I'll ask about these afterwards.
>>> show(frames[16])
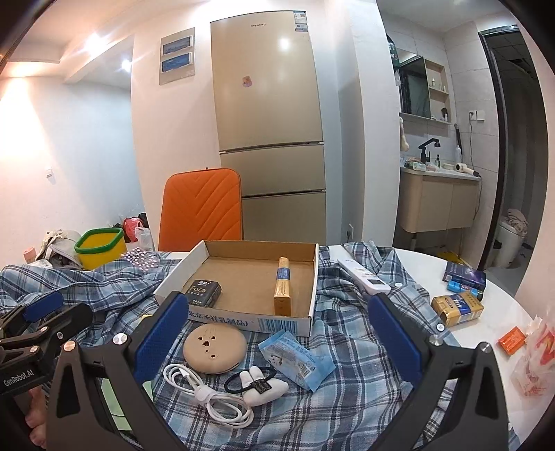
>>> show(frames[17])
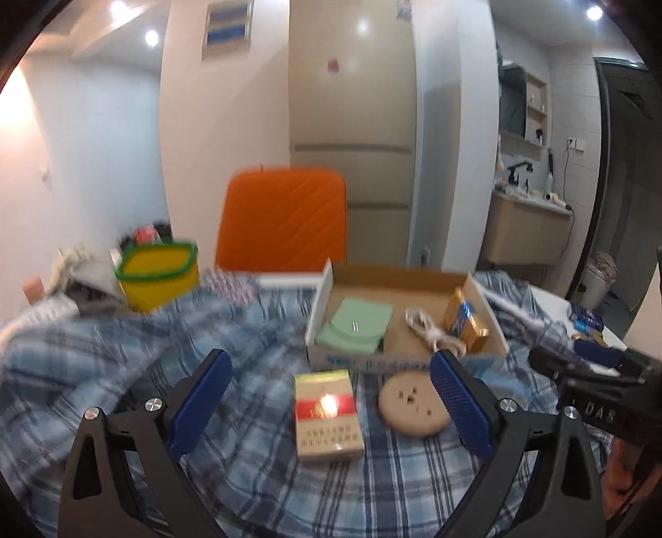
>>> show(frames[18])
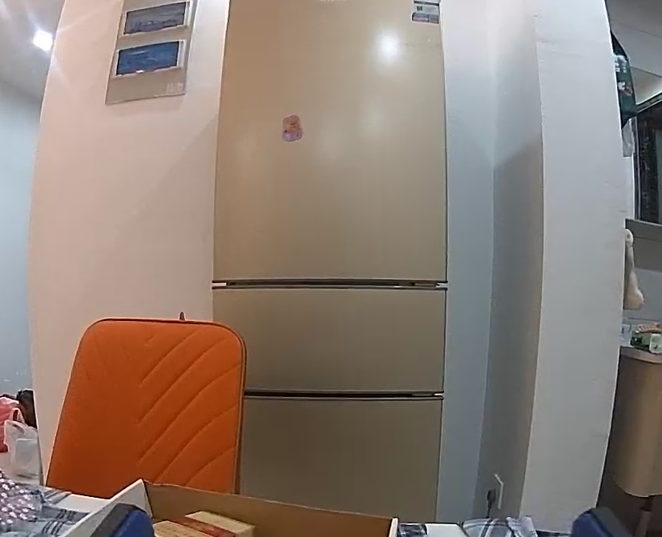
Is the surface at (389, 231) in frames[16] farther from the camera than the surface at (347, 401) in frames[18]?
Yep.

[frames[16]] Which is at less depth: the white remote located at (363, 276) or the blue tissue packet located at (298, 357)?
blue tissue packet

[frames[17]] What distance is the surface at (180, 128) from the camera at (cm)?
119.7

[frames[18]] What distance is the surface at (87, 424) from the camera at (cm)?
69.1

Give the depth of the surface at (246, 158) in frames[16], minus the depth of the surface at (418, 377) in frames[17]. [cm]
76.0

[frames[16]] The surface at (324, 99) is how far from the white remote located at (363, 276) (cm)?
148.2

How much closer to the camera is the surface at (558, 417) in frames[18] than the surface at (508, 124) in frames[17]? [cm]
18.9

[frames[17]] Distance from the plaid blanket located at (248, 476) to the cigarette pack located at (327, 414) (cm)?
9.5

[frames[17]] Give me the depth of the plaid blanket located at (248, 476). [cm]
16.4

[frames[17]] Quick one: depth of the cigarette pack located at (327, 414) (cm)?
20.5

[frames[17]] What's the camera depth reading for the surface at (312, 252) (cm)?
62.3

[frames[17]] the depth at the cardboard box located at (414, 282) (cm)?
41.0

